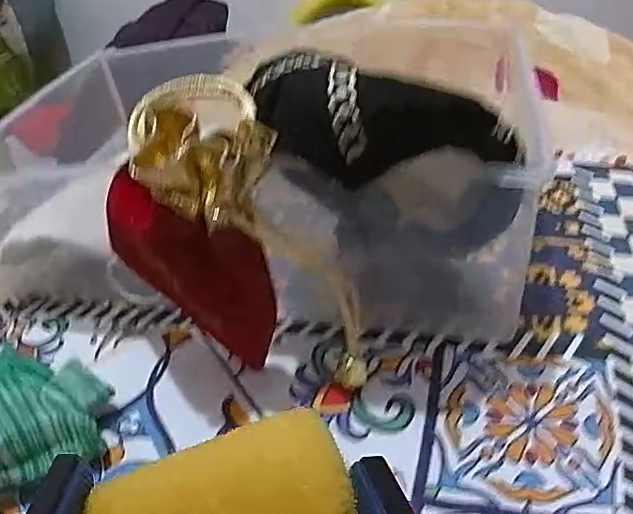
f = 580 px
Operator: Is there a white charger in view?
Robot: No.
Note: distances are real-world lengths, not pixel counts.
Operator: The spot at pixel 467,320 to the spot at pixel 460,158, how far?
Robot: 2.6 inches.
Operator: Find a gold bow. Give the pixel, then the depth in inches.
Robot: 201,163, 6.3 inches
